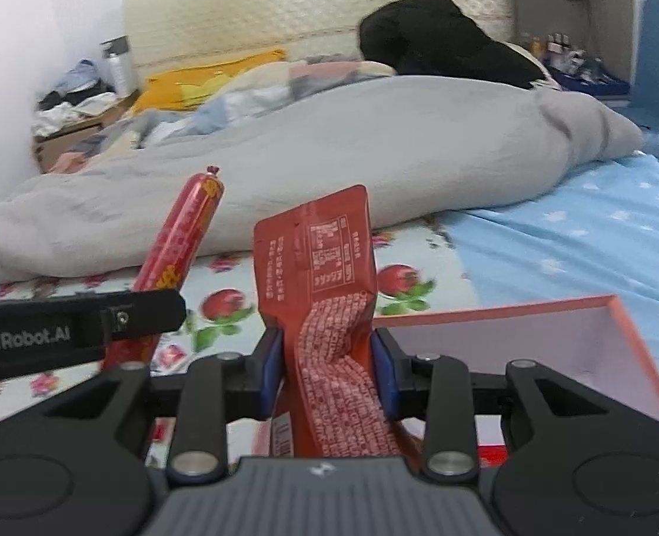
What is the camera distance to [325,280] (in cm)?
15.8

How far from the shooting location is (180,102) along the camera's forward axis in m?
1.533

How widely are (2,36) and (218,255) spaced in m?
1.676

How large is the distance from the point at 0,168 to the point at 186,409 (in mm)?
1949

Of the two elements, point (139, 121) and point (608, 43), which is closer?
point (139, 121)

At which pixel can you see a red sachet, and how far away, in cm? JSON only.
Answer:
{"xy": [323, 304], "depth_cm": 15.2}

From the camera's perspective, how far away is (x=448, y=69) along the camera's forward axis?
1033 millimetres

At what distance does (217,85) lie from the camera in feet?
5.066

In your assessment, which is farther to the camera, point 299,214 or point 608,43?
point 608,43

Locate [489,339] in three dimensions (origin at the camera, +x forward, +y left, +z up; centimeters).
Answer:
(40.9, -15.7, -7.2)

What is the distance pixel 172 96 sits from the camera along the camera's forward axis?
1.567m

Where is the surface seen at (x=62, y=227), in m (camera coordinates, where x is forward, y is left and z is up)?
(0.732, 0.517, 0.069)

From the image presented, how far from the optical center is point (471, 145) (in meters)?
0.716

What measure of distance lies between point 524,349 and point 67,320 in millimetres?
419

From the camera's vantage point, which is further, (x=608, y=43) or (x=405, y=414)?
(x=608, y=43)

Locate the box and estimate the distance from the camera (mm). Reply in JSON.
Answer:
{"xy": [631, 335], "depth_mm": 327}

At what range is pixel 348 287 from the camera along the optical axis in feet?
0.501

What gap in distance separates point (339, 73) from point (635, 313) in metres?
0.820

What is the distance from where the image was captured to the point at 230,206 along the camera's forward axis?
0.695 m
